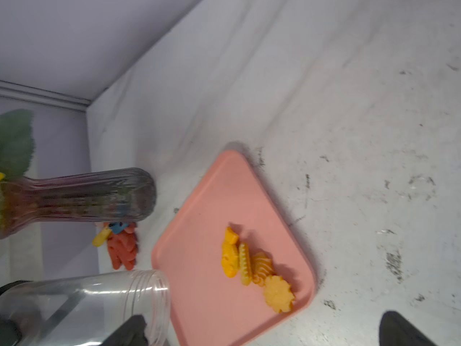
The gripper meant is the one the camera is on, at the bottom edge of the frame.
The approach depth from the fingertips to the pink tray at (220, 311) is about 19.7 centimetres.
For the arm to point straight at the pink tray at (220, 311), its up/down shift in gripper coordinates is 24.3 centimetres down.
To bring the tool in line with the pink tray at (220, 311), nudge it left.
